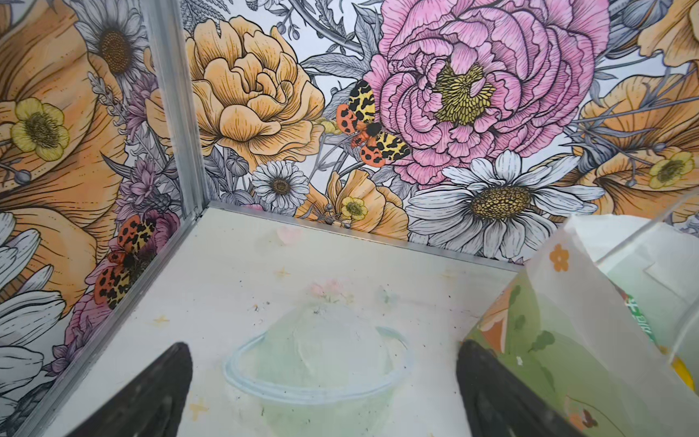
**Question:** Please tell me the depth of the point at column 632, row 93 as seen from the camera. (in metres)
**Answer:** The depth is 0.441 meters.

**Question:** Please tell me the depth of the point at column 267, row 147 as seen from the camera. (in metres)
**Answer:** The depth is 0.535 meters.

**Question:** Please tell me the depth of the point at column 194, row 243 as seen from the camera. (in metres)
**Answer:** The depth is 0.507 meters.

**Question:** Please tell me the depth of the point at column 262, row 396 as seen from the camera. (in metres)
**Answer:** The depth is 0.359 meters.

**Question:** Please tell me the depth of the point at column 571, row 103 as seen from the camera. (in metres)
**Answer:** The depth is 0.453 meters.

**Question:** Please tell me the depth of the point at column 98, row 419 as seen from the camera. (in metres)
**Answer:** The depth is 0.061 meters.

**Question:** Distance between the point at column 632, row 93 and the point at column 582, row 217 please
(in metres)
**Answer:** approx 0.282 meters

